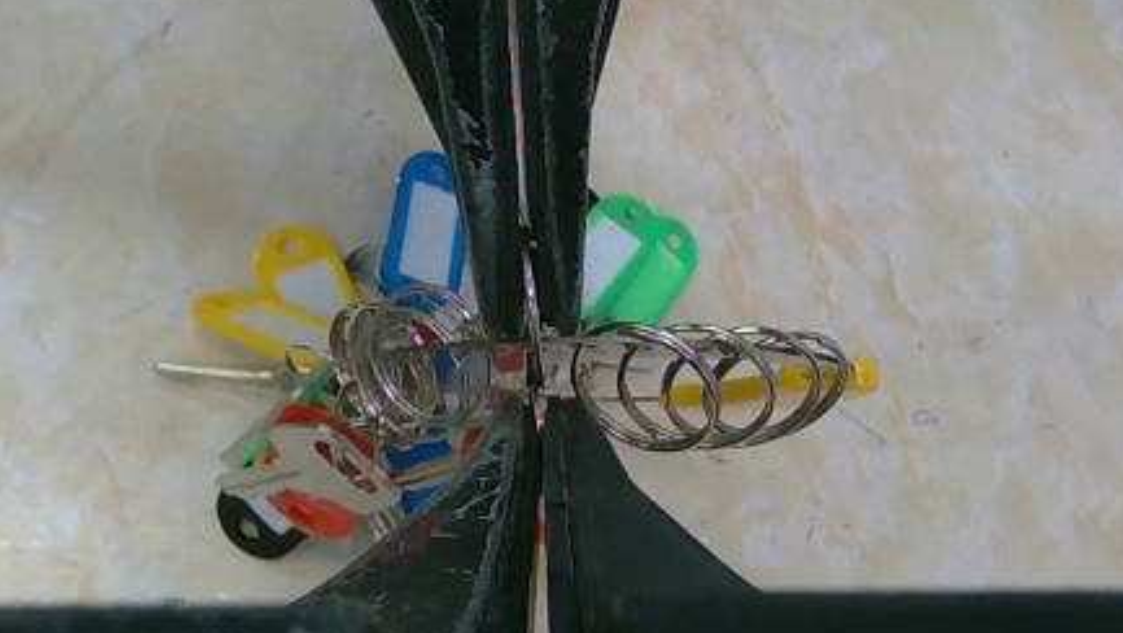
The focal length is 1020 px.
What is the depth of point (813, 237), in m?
0.339
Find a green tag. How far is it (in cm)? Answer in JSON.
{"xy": [641, 250], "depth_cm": 29.6}
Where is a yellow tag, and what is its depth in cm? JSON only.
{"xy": [278, 320], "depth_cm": 25.5}
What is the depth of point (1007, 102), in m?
0.397
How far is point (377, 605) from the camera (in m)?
0.076
